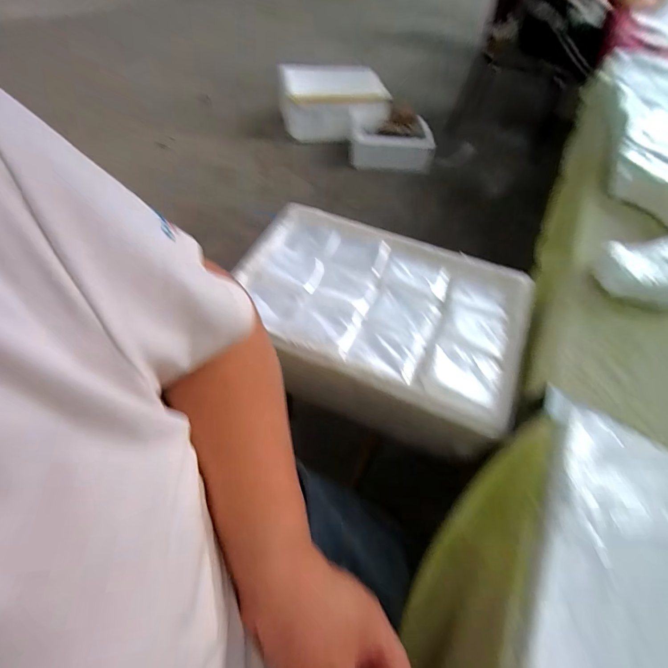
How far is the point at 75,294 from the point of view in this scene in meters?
0.14

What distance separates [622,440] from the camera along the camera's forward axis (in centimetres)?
30.9

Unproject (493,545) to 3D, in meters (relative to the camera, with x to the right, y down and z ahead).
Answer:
(0.142, 0.189, 0.302)

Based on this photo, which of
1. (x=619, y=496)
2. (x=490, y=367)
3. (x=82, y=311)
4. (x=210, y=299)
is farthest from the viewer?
(x=490, y=367)

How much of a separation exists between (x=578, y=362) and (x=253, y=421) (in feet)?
1.21

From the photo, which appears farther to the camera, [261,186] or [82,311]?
[261,186]

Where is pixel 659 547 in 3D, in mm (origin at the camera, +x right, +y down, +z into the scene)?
(257, 168, 267)

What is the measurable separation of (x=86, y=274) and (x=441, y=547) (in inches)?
14.79

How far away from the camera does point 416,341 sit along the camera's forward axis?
0.45 m

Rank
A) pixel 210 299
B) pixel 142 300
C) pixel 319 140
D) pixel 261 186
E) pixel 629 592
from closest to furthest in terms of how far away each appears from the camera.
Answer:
pixel 142 300 → pixel 210 299 → pixel 629 592 → pixel 261 186 → pixel 319 140

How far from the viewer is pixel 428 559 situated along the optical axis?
1.125 ft

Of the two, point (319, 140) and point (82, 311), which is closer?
point (82, 311)

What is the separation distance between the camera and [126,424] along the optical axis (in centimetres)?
15.4

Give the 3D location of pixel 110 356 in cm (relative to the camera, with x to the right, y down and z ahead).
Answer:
(-10.5, 1.1, 15.8)

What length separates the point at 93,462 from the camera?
0.14 meters

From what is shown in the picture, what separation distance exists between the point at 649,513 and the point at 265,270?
0.49m

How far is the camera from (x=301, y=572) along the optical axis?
22.4 centimetres

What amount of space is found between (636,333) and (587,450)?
191 mm

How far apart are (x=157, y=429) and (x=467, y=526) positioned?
0.31m

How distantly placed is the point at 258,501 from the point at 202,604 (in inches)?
2.90

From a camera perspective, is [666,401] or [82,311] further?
[666,401]

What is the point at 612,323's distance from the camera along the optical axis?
0.41m

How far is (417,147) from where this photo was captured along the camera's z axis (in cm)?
170.8
